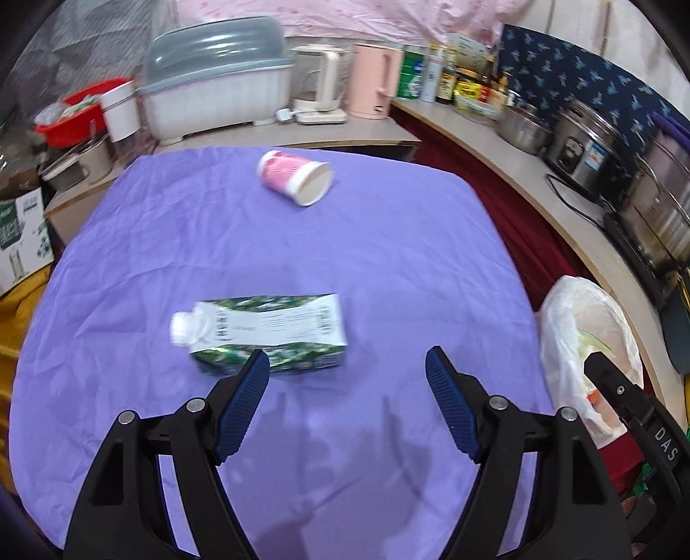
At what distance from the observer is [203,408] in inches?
2.68

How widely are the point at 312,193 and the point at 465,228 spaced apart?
22.6cm

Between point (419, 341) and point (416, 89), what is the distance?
35.28 inches

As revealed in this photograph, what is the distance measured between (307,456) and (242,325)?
0.363ft

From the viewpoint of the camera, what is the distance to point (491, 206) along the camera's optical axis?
588 mm

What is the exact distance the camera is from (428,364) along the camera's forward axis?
11.1 cm

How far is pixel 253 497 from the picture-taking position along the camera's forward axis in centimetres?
13.5

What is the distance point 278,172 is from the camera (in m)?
0.31

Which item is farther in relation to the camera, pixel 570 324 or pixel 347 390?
pixel 570 324

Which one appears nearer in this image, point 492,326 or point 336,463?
point 336,463

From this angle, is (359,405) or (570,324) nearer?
(359,405)

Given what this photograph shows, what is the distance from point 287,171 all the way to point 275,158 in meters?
0.04

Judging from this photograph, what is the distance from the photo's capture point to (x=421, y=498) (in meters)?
0.15

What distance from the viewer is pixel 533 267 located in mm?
509

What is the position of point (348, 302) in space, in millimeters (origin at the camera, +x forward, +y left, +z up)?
(255, -2, -21)

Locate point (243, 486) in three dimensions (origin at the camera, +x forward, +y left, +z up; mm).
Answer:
(139, 75, -151)

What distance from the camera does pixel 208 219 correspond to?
0.30 meters

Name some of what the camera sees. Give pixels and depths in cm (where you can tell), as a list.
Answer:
- pink paper cup (296, 175): 30.1 cm
- purple tablecloth (388, 267): 29.1 cm
- red basin (82, 116)
- pink kettle (373, 82): 60.2 cm
- clear kettle (321, 86)
- green-and-white drink carton (263, 332): 18.6 cm
